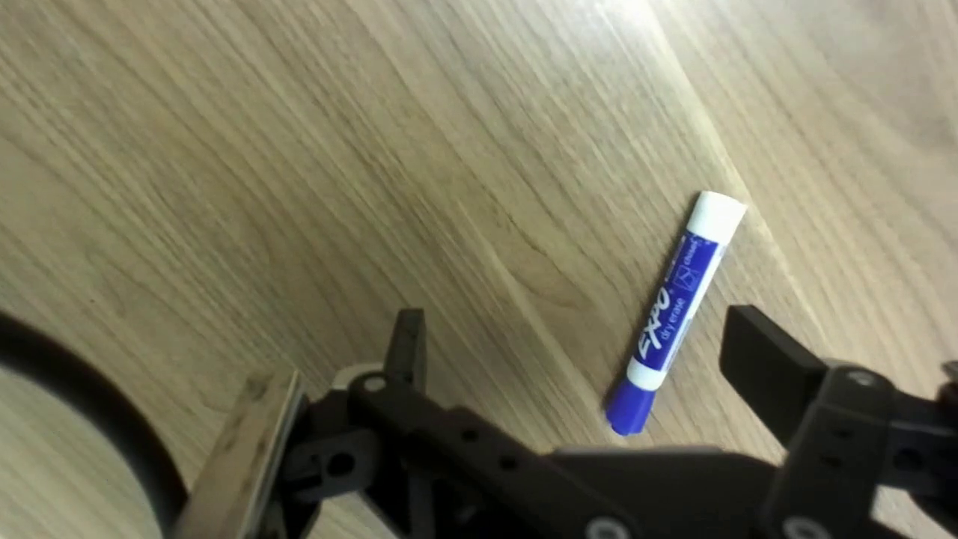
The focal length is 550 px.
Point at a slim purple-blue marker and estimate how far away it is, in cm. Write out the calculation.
Location: (670, 299)
Opposite edges: (613, 430), (725, 195)
Span in the image = √((725 - 613)² + (430 - 195)²) = 260 px
Physical span ≈ 12.5 cm
Depth = focal length · physical span / span in the image = 550 · 12.5 / 260 = 26.4 cm
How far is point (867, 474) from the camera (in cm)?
8.2
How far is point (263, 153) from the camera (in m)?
0.245
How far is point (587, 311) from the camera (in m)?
0.262
